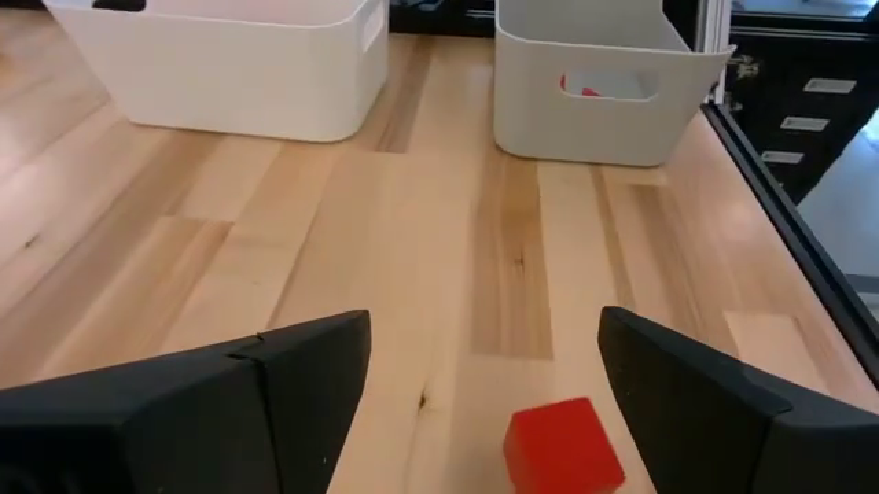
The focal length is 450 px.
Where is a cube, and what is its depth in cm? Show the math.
Location: (563, 446)
Endpoints: (507, 465), (609, 441)
Apparent size = √((609 - 507)² + (465 - 441)²) = 105 px
Physical size ≈ 3.7 cm
Distance = focal length · physical size / apparent size = 450 · 3.7 / 105 = 15.9 cm
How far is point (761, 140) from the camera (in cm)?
49.3
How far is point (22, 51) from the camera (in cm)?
41.6
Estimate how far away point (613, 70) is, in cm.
24.9
